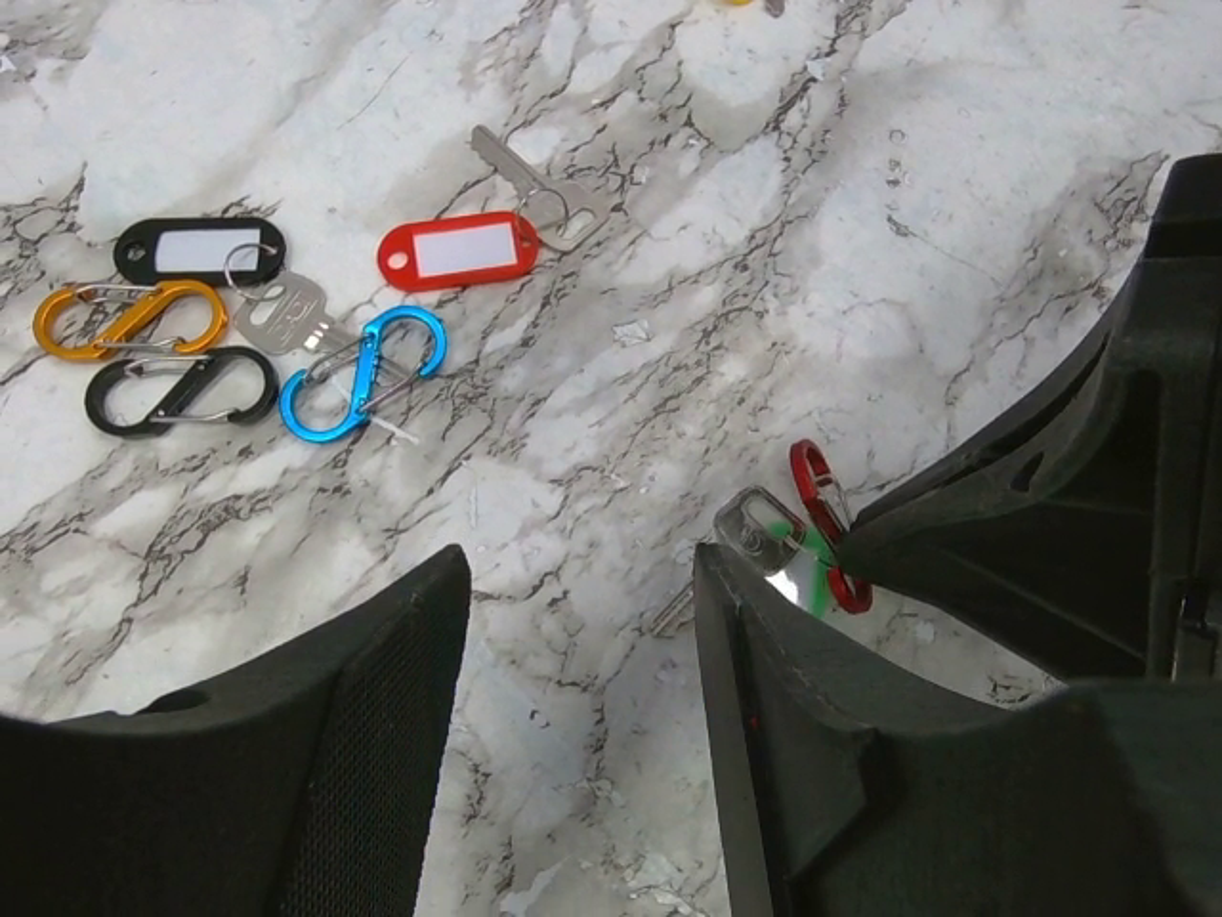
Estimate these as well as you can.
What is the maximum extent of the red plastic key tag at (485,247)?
1.9 inches
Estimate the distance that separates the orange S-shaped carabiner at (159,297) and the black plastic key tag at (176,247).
0.7 inches
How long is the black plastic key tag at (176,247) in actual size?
1.9 inches
